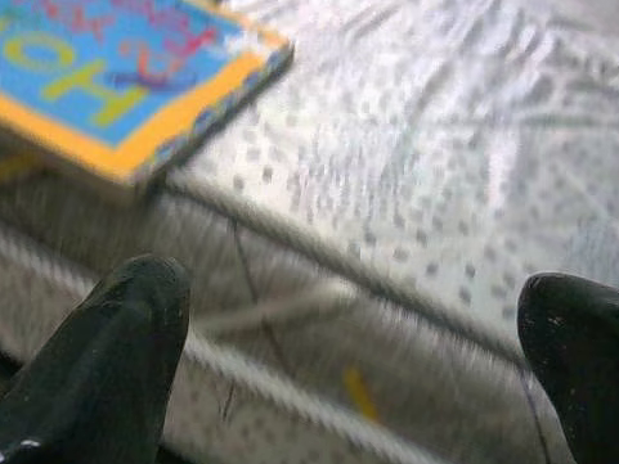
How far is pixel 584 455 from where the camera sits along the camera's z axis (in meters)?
0.078

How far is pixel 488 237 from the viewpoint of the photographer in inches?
10.53

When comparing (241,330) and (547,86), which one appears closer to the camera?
(241,330)

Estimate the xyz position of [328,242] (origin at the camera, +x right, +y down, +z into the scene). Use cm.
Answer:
(0.9, 0.5, 23.4)

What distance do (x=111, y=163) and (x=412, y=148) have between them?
167 millimetres

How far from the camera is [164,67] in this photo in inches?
10.83

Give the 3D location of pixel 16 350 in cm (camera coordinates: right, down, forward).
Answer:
(-19.4, 7.9, 34.6)

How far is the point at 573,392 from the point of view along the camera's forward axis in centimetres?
8.1

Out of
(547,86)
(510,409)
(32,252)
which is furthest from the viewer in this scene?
(547,86)

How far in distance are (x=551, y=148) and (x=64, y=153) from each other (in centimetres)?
30.0

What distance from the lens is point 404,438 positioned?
23.8 centimetres

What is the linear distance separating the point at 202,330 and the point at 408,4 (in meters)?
0.357

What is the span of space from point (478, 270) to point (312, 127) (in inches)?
4.67

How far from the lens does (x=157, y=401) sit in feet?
0.271

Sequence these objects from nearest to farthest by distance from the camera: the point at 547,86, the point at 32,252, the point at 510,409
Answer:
the point at 510,409 < the point at 32,252 < the point at 547,86

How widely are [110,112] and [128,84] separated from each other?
2.5cm

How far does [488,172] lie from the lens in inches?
12.20

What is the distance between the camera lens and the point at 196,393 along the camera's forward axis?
0.910 ft

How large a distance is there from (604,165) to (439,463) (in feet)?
0.808

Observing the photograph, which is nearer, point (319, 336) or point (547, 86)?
point (319, 336)

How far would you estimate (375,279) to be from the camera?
0.229m

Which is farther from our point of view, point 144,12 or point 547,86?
point 547,86

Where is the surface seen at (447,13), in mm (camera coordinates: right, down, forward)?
(126, -198, 479)
